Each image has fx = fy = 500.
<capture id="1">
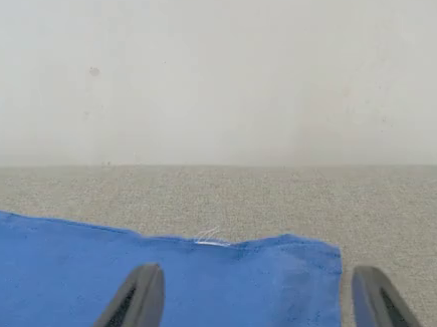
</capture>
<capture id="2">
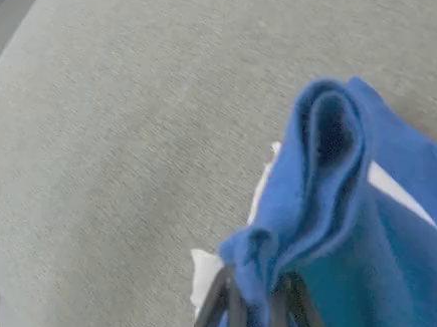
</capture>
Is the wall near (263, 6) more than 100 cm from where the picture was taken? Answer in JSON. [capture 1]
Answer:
{"answer": false}
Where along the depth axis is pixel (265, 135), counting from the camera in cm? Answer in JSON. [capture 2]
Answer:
{"answer_cm": 26.6}
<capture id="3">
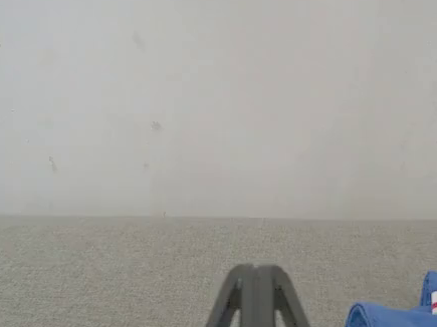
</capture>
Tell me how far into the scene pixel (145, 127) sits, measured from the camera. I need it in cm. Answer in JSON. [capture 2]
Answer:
{"answer_cm": 32.6}
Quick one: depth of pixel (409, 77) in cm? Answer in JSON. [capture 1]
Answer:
{"answer_cm": 53.5}
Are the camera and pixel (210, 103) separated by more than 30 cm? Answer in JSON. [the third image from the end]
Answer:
{"answer": true}
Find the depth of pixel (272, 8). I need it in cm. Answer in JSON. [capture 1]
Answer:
{"answer_cm": 50.4}
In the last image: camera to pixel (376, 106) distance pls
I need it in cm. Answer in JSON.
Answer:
{"answer_cm": 51.8}
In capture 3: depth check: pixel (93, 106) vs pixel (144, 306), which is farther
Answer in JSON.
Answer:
{"answer": "pixel (93, 106)"}
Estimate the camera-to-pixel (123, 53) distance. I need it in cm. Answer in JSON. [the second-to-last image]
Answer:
{"answer_cm": 37.3}
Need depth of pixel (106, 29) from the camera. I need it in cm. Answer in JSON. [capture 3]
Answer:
{"answer_cm": 51.5}
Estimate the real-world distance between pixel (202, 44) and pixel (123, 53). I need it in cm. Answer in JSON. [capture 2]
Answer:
{"answer_cm": 7.6}
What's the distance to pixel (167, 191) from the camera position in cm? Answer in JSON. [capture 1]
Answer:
{"answer_cm": 40.5}
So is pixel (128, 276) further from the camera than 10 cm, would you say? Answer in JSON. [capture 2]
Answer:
{"answer": true}
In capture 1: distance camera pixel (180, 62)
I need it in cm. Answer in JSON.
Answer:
{"answer_cm": 53.6}
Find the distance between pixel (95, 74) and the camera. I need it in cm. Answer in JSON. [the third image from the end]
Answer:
{"answer_cm": 54.7}
